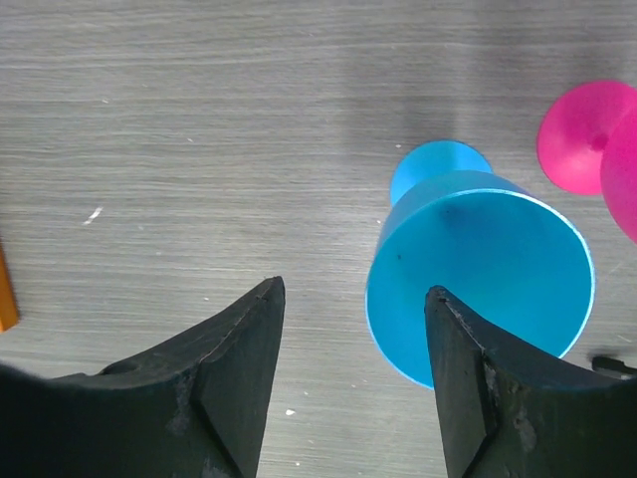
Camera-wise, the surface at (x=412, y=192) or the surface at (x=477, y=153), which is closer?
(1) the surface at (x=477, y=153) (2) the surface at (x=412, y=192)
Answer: 2
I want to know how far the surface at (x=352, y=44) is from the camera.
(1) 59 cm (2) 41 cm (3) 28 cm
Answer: 3
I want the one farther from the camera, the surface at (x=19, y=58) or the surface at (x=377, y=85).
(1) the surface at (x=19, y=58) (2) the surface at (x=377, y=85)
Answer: 1
